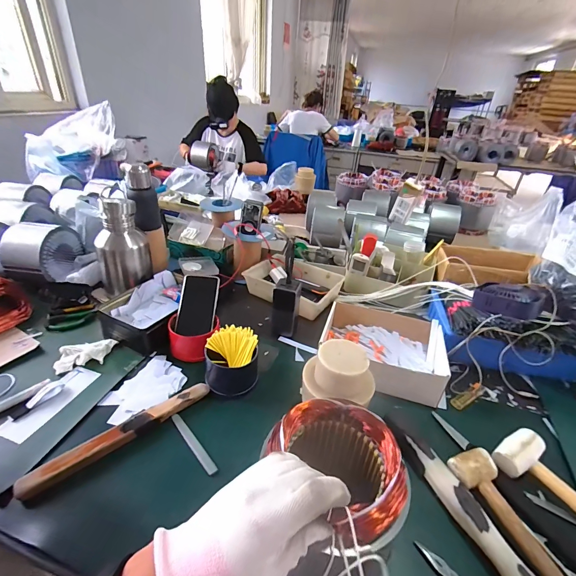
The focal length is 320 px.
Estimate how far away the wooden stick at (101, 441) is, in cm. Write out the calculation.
Edge pixels: (13, 494), (207, 385)
Actual size ~ 34.5 cm
Apparent size = sqrt((207 - 13)**2 + (494 - 385)**2) = 223 px
Depth = focal length * actual size / apparent size = 320 * 34.5 / 223 = 49.5 cm
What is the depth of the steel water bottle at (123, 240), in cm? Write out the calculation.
Edge pixels: (102, 197), (123, 293)
Actual size ~ 24.1 cm
Apparent size = sqrt((123 - 102)**2 + (293 - 197)**2) = 98 px
Depth = focal length * actual size / apparent size = 320 * 24.1 / 98 = 78.7 cm
